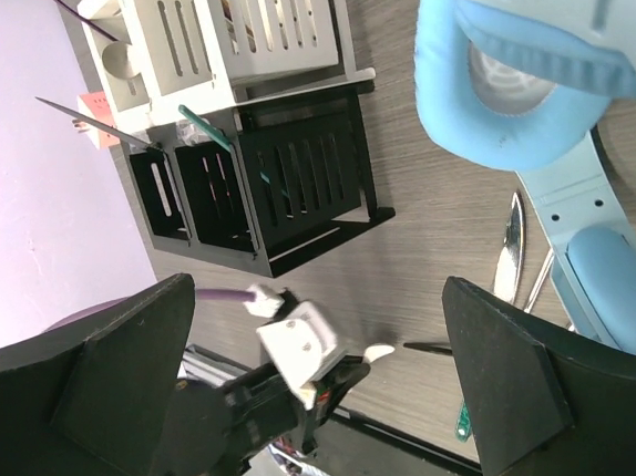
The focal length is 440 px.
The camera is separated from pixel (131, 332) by 0.102 metres.
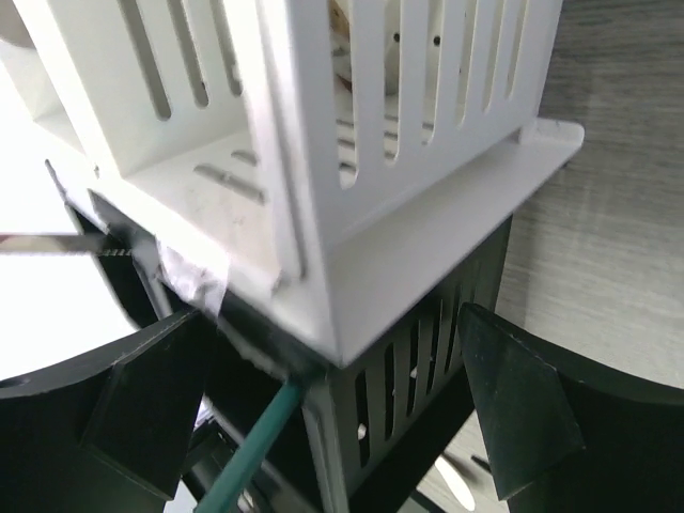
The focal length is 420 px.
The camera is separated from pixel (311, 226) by 0.067 metres.
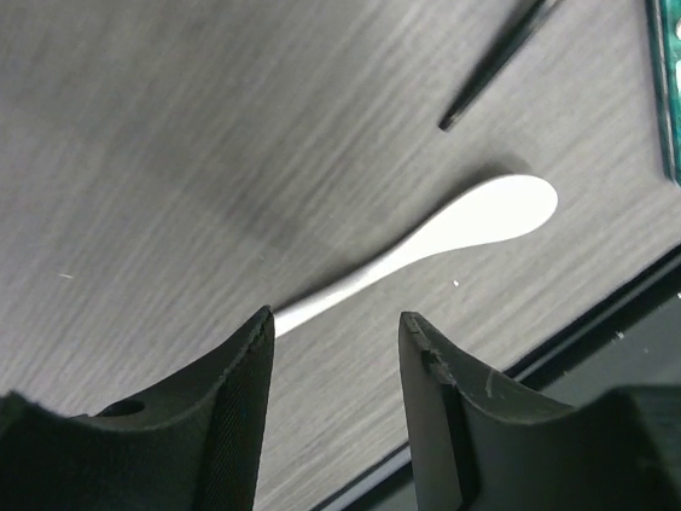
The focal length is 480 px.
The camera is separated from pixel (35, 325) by 0.179 metres.
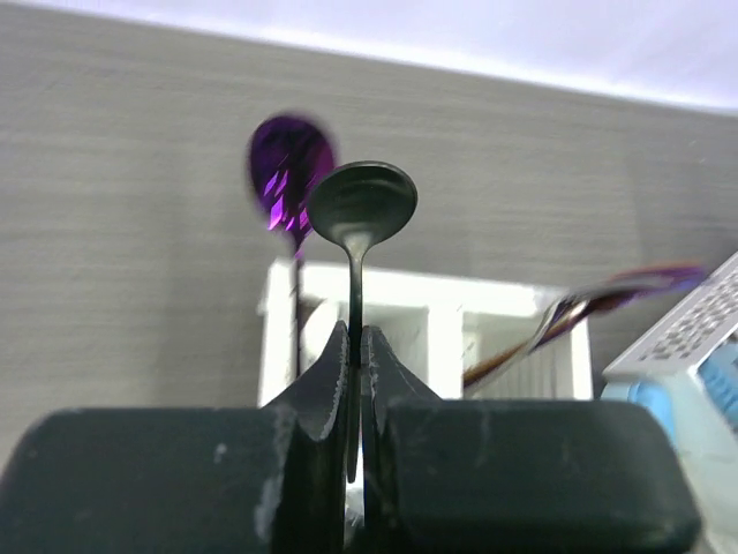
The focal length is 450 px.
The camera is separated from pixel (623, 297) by 0.237 metres.
